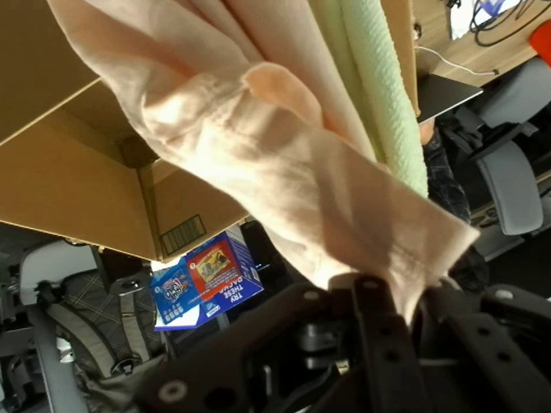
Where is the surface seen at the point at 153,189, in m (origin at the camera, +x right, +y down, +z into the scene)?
(-0.208, -0.030, 0.734)

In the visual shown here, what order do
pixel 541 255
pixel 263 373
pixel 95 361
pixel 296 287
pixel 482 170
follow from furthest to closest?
1. pixel 541 255
2. pixel 482 170
3. pixel 95 361
4. pixel 296 287
5. pixel 263 373

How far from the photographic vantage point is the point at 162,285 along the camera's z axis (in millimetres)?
1085

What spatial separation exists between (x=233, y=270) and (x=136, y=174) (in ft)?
1.222

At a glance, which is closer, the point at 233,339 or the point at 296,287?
the point at 233,339

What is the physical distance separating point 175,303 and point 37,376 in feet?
4.364

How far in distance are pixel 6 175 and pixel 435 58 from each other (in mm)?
895

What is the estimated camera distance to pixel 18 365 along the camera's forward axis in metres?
2.139

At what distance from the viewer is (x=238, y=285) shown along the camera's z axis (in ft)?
3.853

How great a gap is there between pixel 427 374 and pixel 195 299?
1000 millimetres

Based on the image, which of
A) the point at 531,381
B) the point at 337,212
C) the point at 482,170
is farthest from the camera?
the point at 482,170

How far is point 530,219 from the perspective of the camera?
1.972m

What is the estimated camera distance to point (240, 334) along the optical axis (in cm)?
10.3

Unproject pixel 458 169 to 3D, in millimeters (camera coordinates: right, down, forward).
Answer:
(958, -194, 2141)

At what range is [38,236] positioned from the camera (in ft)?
6.925

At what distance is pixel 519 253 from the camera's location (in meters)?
2.611

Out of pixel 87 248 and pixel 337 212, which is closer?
pixel 337 212

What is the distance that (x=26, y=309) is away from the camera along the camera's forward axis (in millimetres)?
1571

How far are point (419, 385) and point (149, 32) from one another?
145 mm

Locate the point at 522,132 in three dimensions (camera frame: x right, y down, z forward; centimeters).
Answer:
(133.8, -40.1, 220.7)

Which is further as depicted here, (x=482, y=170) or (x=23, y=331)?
(x=482, y=170)

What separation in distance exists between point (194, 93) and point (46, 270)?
153.6cm

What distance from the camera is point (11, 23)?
40.7 cm
